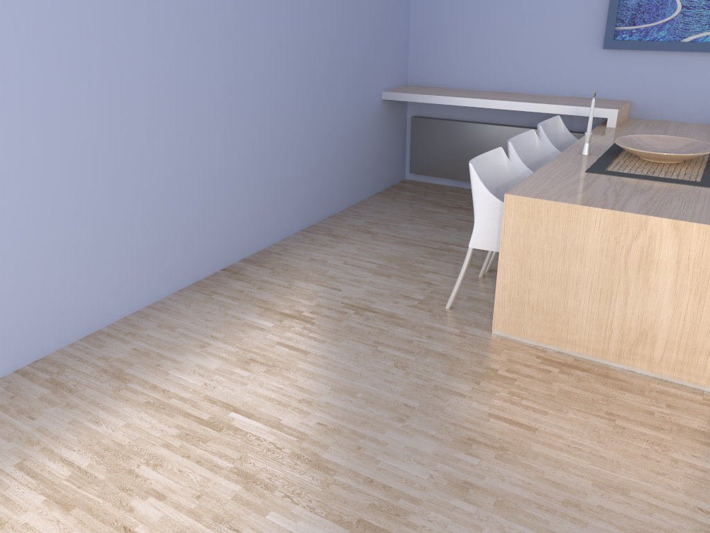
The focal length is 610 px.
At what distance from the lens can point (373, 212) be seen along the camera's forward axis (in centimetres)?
482

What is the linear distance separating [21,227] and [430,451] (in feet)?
6.42

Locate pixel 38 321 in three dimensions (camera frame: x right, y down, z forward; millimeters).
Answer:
(-1450, 253, 2817)

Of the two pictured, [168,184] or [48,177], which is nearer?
[48,177]

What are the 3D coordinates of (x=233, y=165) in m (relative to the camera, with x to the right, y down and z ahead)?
(-0.73, -0.61, 3.70)

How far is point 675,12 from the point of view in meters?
4.10

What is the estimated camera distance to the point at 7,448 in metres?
2.29

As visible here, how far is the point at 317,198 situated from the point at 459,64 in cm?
171

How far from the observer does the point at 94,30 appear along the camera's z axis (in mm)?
2757

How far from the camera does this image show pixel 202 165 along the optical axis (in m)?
3.49

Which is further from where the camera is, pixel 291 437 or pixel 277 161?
pixel 277 161

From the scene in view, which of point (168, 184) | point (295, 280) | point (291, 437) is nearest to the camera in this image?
point (291, 437)

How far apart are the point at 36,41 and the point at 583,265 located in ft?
8.21

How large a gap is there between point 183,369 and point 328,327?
0.74 meters

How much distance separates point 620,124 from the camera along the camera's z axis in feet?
14.1

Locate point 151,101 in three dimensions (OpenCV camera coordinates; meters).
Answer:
(-1.03, -0.83, 3.10)

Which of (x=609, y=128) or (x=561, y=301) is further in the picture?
(x=609, y=128)

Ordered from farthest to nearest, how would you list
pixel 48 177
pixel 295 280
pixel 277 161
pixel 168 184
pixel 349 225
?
pixel 349 225 → pixel 277 161 → pixel 295 280 → pixel 168 184 → pixel 48 177

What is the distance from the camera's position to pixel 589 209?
2.60 m

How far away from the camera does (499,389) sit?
2.61 m

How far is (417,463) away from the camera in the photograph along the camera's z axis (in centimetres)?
220

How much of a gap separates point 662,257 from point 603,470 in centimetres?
91

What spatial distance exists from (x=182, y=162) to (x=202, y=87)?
43 cm
